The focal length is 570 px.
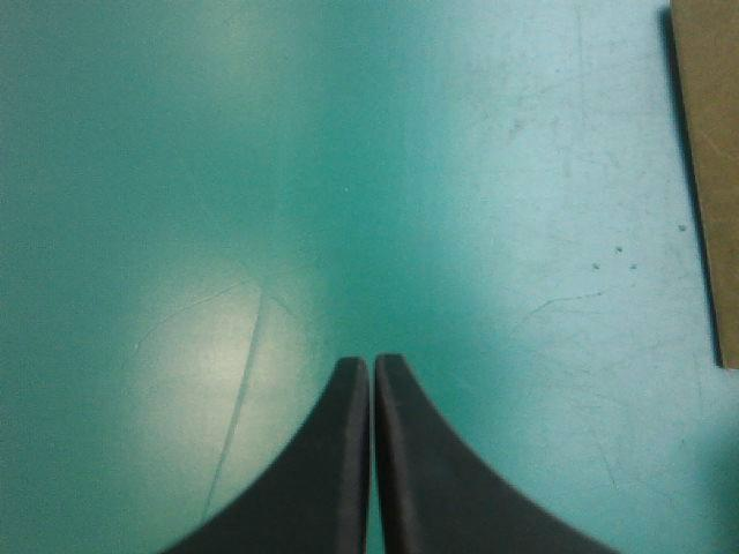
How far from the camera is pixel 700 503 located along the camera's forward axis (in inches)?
10.45

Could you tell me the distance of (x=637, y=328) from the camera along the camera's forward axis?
0.907 ft

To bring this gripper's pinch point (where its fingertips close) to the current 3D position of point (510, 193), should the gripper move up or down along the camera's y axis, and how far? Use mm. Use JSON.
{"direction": "up", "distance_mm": 60}

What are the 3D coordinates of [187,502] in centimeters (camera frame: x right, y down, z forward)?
(-9.4, 13.5, 30.6)

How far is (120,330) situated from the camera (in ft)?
1.056

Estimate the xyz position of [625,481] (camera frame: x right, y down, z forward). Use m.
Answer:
(0.122, 0.110, 0.272)

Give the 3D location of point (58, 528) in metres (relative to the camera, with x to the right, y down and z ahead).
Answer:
(-0.168, 0.154, 0.316)

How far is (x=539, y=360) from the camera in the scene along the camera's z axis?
283mm

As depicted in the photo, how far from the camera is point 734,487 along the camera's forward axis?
0.263 meters

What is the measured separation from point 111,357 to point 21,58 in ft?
0.623

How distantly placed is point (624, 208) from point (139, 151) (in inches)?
10.37

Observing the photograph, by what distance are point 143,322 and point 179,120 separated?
116 mm

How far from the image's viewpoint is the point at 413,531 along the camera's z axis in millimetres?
61

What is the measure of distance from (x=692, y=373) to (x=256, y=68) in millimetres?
272

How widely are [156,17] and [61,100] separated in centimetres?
7.5

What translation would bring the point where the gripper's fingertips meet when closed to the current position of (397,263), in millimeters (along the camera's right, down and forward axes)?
(16, -24, 179)

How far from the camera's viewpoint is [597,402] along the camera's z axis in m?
0.277

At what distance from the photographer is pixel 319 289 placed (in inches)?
12.00

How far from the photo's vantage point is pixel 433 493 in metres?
0.070

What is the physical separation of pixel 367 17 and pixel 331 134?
0.066m

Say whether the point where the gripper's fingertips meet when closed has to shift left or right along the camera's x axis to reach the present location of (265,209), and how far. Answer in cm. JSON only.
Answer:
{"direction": "left", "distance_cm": 5.6}

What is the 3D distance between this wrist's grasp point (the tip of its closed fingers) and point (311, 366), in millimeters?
187
